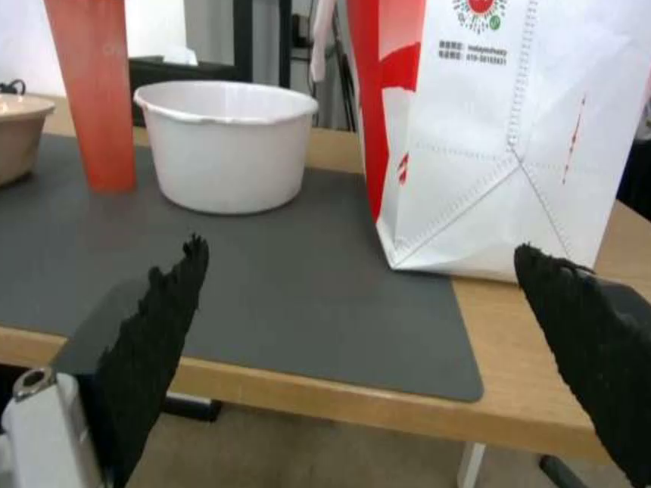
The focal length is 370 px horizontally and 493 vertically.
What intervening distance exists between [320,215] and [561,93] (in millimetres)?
275

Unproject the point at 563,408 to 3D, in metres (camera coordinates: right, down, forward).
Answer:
(0.171, 0.088, 0.257)

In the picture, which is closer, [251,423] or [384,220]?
[384,220]

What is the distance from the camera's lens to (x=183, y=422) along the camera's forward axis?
123.1cm

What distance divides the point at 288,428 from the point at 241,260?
0.99 m

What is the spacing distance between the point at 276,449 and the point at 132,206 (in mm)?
918

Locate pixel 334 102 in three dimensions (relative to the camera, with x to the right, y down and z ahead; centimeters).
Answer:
(8.0, -84.9, 295.9)

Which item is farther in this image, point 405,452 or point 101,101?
point 405,452

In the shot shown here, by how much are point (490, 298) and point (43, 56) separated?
108.9cm

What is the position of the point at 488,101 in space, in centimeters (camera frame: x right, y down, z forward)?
(14.3, -9.4, 32.1)

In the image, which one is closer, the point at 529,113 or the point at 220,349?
the point at 220,349

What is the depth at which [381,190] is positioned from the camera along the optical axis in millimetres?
374

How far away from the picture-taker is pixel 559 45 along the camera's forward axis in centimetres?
30.9

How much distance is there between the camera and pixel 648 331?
0.08 metres

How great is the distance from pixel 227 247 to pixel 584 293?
0.35m

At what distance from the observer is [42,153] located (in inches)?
22.38

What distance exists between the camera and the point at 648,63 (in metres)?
0.31

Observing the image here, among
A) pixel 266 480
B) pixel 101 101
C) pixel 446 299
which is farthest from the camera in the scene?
pixel 266 480

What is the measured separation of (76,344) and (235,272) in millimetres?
286

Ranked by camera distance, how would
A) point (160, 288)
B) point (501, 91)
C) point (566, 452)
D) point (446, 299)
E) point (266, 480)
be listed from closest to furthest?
point (160, 288), point (566, 452), point (501, 91), point (446, 299), point (266, 480)

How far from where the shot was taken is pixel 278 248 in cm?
40.4

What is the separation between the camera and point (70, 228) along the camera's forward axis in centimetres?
39.6

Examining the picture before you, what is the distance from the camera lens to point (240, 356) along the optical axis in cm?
27.4
